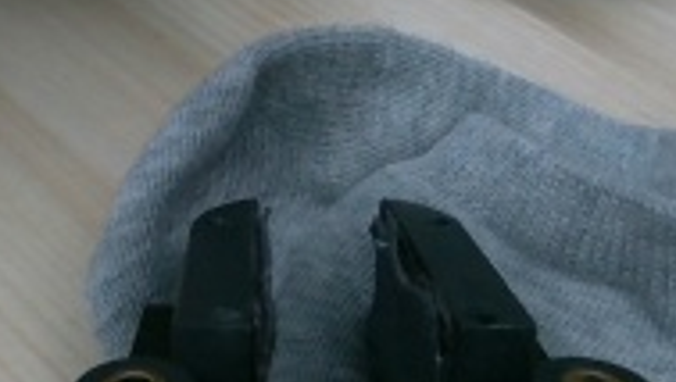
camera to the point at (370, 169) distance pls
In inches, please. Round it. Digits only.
5
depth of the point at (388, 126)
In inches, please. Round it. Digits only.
5
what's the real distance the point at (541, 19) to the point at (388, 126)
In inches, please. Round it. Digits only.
2
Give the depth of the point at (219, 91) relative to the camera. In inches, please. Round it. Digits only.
4
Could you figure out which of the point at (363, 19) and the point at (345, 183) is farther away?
point at (363, 19)
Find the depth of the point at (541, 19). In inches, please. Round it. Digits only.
6
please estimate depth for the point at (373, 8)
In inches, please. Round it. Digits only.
6
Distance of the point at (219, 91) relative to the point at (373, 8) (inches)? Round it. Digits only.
2
